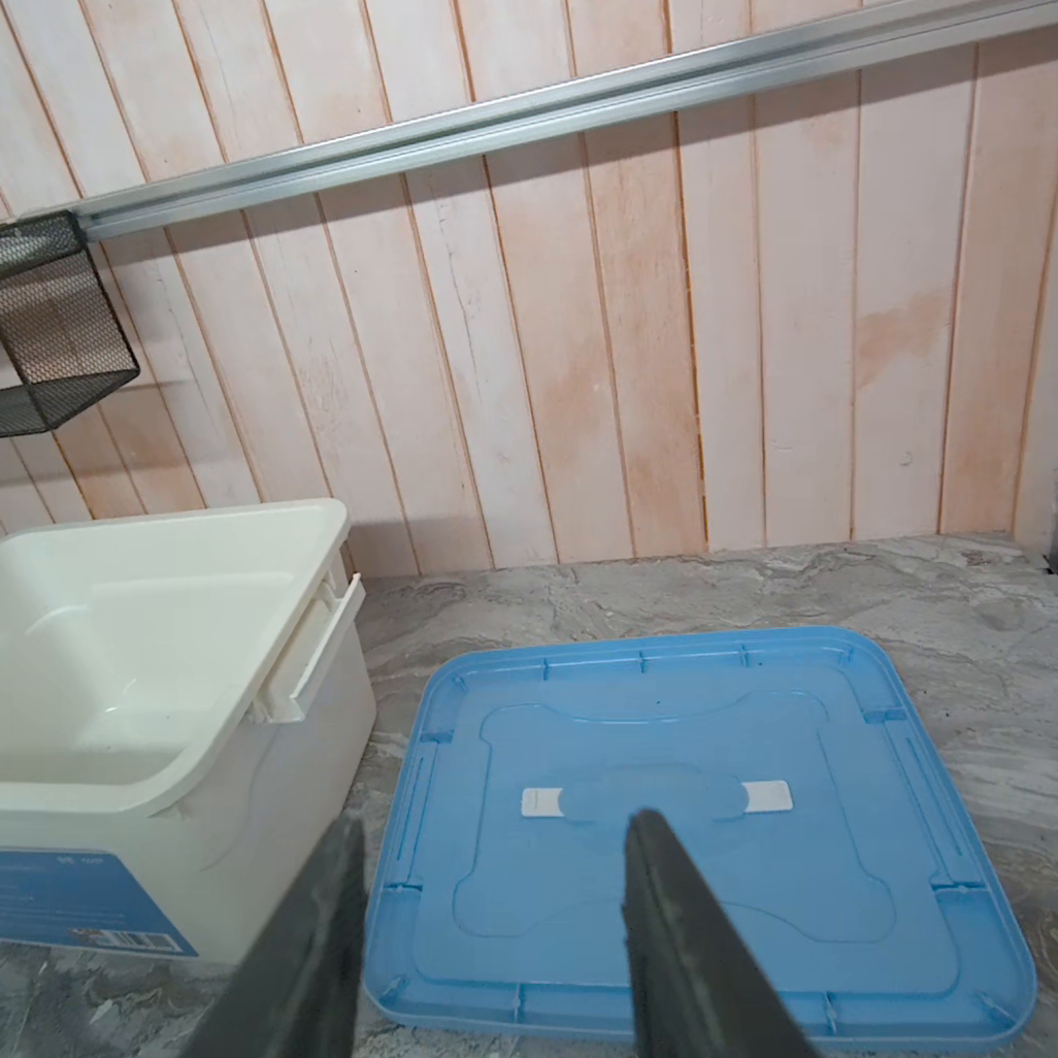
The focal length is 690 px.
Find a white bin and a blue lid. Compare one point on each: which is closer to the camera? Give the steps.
White bin: pixel (76, 758), depth ~ 58.0 cm
Blue lid: pixel (750, 732), depth ~ 45.8 cm
Comparison: 45.8 < 58.0
Closer: blue lid
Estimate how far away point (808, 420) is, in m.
0.565
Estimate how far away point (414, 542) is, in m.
0.687
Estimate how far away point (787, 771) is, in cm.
42.8
